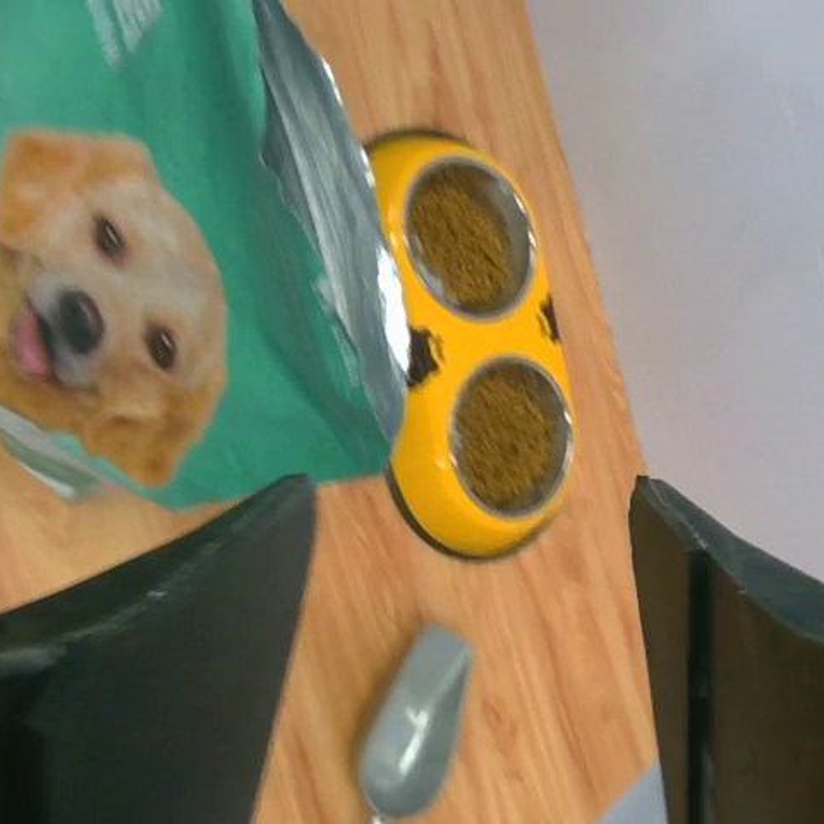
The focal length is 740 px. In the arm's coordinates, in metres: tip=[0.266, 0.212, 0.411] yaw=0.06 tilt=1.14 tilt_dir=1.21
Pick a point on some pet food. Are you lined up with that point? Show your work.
Pet food: at (122, 215)
Where the gripper would land if it went straight down: (63, 493)
Error right in the picture ≈ -0.038 m, after correcting for the viewing angle (in raw pixels, the point is right of the landing spot)
Error up in the picture ≈ 0.085 m
Picture right, in the arm's axes = (cos(yaw), sin(yaw)) = (cos(0.06), sin(0.06)) = (0.998, 0.060)
Picture up, in the arm's axes = (-sin(yaw), cos(yaw)) = (-0.060, 0.998)
Move = error right × picture right + error up × picture up = -0.038 × (0.998, 0.060) + 0.085 × (-0.060, 0.998) = (-0.043, 0.083) m
Target = tip + move = (0.266, 0.212) + (-0.043, 0.083) = (0.223, 0.295) m
Length of the move = √((-0.043)² + 0.083²) = 0.093 m
Lined up (within 0.02 m)? 0.093 ≥ 0.02, so no
